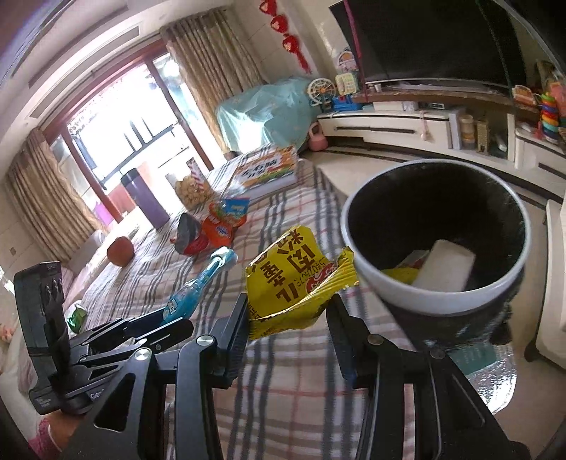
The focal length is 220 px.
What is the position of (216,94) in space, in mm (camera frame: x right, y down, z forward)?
(-829, -1731, 2005)

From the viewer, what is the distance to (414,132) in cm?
102.9

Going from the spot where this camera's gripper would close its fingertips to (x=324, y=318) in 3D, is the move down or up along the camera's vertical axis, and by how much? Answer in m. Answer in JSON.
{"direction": "down", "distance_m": 0.024}

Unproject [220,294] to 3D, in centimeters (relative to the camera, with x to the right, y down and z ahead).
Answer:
(-8.0, 6.1, 24.6)

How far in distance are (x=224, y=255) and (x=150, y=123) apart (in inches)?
161.82

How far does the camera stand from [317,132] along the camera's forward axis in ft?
5.77

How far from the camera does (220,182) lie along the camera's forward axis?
59.7 cm

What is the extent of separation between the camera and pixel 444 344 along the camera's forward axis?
11.6 centimetres

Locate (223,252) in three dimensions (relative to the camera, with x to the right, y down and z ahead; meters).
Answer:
(-0.060, 0.009, 0.196)

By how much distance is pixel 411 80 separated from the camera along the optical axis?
3.096 ft

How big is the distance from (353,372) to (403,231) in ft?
0.84

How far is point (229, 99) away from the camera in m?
2.02

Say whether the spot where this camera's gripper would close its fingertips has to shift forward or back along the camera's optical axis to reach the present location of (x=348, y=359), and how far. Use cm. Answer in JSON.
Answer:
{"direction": "back", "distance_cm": 5.8}

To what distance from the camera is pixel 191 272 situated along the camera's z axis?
301mm

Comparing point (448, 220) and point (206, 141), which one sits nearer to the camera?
point (448, 220)

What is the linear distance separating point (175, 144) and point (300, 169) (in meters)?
3.85

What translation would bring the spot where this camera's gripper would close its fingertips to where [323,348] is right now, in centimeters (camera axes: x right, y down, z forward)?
(2.5, 4.2, 1.8)

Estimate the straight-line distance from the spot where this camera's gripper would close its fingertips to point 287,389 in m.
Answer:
0.07

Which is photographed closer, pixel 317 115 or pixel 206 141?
pixel 317 115

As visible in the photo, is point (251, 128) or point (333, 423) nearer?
point (333, 423)

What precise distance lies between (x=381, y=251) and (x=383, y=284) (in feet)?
0.42

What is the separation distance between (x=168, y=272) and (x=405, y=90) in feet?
4.96

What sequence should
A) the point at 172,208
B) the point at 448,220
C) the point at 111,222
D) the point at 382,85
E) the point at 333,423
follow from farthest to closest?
the point at 111,222 > the point at 382,85 > the point at 172,208 > the point at 448,220 > the point at 333,423

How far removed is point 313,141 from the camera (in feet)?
5.84

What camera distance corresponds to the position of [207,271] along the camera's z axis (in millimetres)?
189

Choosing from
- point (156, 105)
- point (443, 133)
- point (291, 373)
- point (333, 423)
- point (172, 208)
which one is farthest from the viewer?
point (156, 105)

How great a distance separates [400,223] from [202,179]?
46.3cm
